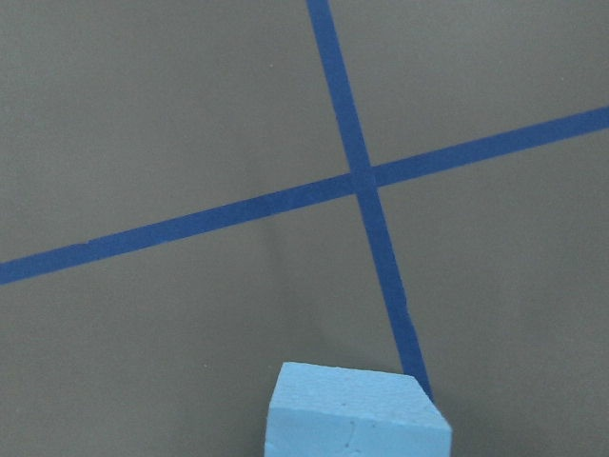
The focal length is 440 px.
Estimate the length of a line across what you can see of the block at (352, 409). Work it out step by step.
Real span ≈ 5.9 cm
Opposite edges: (269, 409), (437, 409)
Span in the image = 437 - 269 = 168 px
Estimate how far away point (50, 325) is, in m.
0.204
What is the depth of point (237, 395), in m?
0.200
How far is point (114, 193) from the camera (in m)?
0.206
